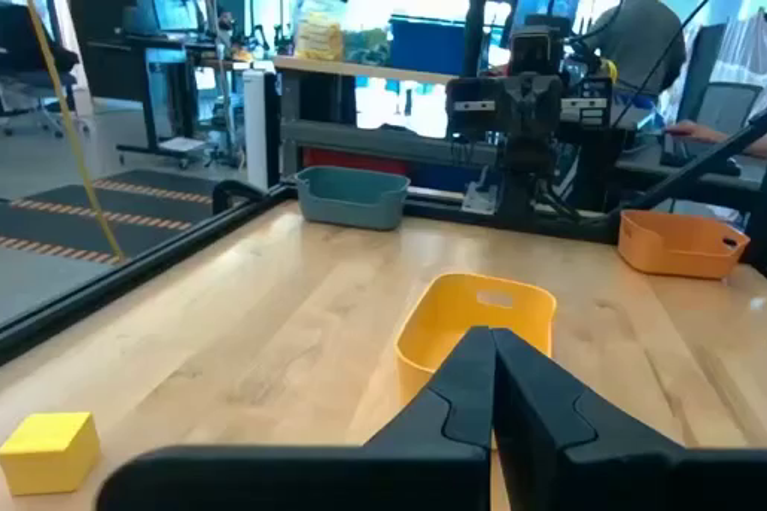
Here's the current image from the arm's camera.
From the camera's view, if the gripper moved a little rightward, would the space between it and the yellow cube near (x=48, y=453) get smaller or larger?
larger
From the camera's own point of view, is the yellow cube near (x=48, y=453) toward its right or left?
left
